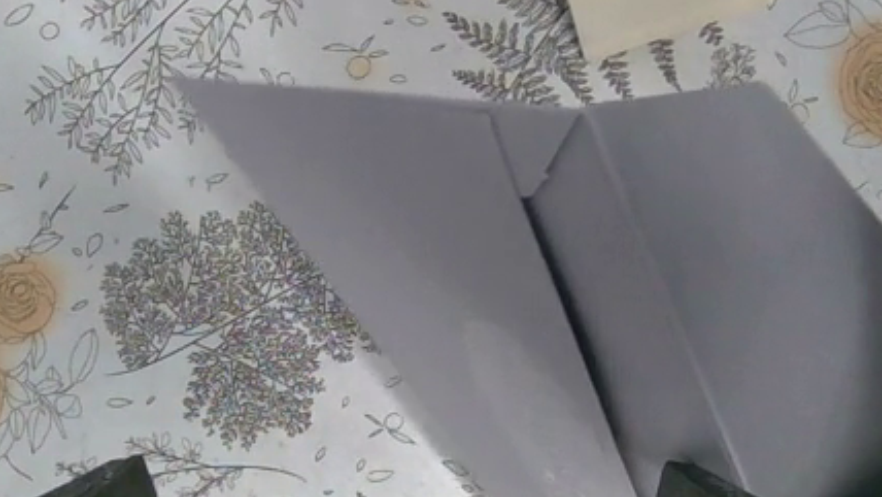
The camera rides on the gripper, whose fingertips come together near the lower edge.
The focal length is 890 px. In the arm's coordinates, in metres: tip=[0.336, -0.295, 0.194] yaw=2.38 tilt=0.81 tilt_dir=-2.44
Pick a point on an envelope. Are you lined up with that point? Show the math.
Envelope: at (633, 289)
Where the gripper would land if lowered vertically: (349, 381)
Gap right in the image ≈ 0.025 m
Gap up in the image ≈ 0.031 m
Image right, in the arm's axes = (cos(yaw), sin(yaw)) = (cos(2.38), sin(2.38)) = (-0.724, 0.690)
Image up, in the arm's axes = (-sin(yaw), cos(yaw)) = (-0.690, -0.724)
Move = gap right · image right + gap up · image up = 0.025 · (-0.724, 0.690) + 0.031 · (-0.690, -0.724) = (-0.039, -0.005) m
Target = tip + move = (0.336, -0.295) + (-0.039, -0.005) = (0.297, -0.300) m
Distance to move = √((-0.039)² + (-0.005)²) = 0.039 m
Lined up (within 0.02 m)? 0.039 ≥ 0.02, so no
